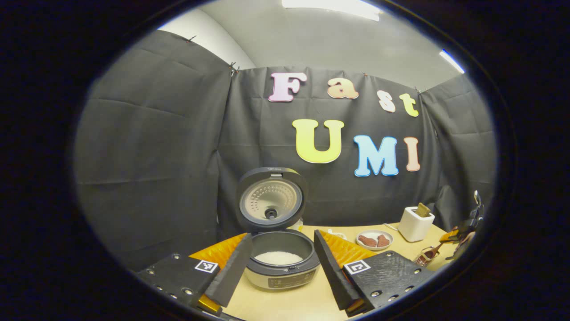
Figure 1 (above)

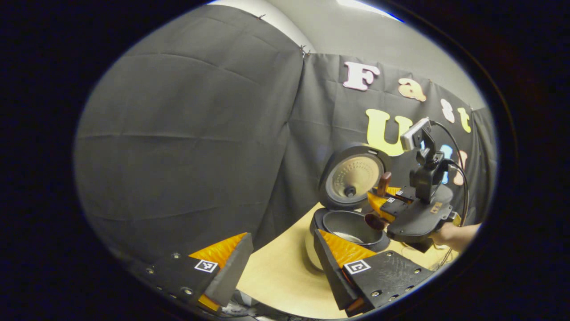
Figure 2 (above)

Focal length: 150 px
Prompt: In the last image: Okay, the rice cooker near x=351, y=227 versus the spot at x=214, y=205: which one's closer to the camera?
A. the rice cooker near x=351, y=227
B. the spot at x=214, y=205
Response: A

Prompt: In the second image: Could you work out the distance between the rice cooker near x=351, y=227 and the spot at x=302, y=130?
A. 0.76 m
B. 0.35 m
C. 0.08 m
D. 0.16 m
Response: A

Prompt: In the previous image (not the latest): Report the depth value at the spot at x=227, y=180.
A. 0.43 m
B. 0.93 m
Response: B

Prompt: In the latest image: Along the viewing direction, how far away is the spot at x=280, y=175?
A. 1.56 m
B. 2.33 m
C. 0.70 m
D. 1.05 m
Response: D

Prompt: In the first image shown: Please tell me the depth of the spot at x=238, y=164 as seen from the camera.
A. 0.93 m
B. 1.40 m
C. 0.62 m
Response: A

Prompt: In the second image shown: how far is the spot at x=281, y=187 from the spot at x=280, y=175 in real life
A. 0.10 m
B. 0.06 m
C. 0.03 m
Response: A

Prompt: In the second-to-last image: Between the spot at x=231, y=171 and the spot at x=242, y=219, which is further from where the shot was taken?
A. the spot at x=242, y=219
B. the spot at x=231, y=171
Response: B

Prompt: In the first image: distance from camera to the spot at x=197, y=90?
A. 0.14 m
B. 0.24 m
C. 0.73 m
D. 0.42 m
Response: C

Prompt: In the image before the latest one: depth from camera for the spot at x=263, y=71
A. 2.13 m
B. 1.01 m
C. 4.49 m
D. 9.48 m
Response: B

